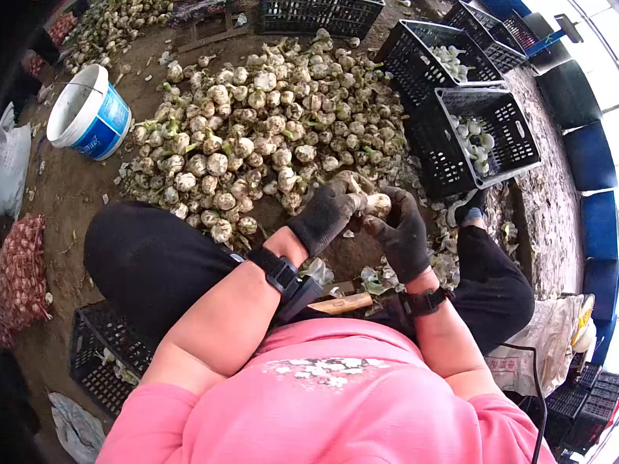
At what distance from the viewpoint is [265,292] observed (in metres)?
0.263

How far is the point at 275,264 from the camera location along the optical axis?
10.77 inches

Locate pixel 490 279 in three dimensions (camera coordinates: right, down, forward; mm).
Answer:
(383, 100, 392)

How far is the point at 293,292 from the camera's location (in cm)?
29.4

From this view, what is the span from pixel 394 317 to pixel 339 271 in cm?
32.5

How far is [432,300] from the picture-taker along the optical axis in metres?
0.298

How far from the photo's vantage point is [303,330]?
0.298 metres

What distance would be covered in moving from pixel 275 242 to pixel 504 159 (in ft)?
3.025

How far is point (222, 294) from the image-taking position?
245mm

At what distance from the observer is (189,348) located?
21.9cm

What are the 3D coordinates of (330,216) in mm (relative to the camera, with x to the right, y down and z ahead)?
(25, -18, 281)

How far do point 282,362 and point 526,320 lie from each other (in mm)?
516

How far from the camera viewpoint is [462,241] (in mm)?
610

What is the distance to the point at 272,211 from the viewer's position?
61.9 cm

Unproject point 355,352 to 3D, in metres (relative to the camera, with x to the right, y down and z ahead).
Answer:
(0.050, 0.137, 0.243)
